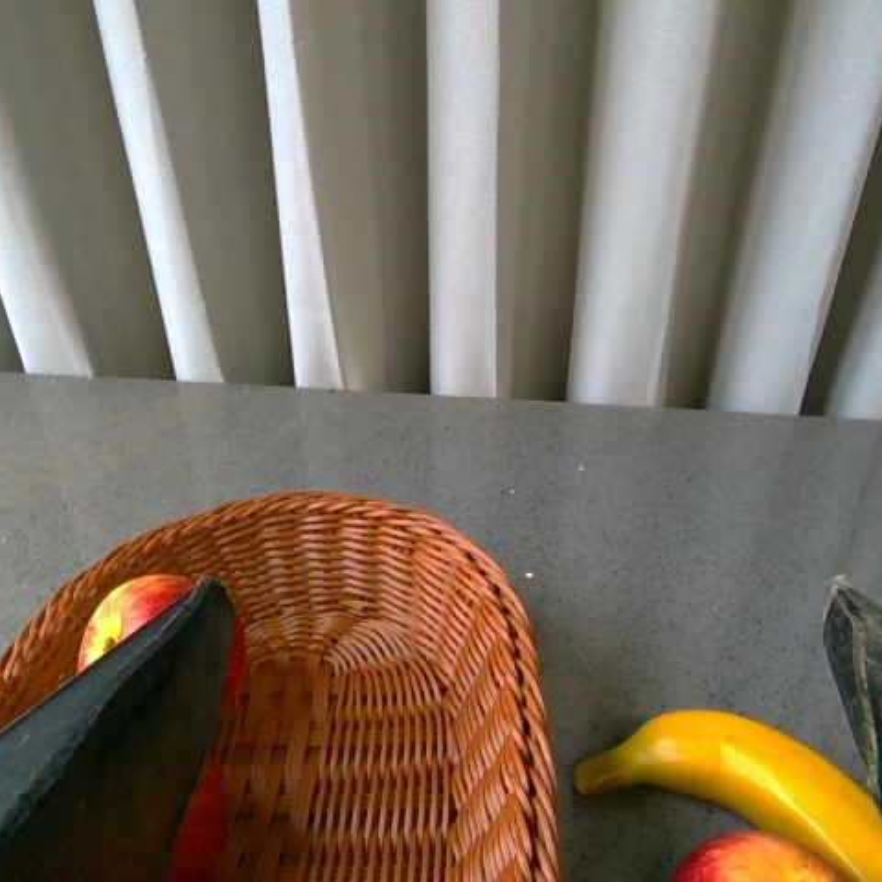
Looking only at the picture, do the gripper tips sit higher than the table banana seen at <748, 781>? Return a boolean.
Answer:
True.
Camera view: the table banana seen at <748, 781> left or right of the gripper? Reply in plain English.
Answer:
Compared with the jaws, the table banana seen at <748, 781> is off to the right.
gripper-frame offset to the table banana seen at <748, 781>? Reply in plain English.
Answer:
In the gripper's own frame, the offset from the fingertips to the table banana seen at <748, 781> is 0.120 m to the right, 0.215 m down and 0.126 m forward.
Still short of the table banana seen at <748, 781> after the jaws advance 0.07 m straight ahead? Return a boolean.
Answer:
True
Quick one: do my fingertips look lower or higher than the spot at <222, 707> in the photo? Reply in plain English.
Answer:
In the photo, the fingertips appear higher than the spot at <222, 707>.
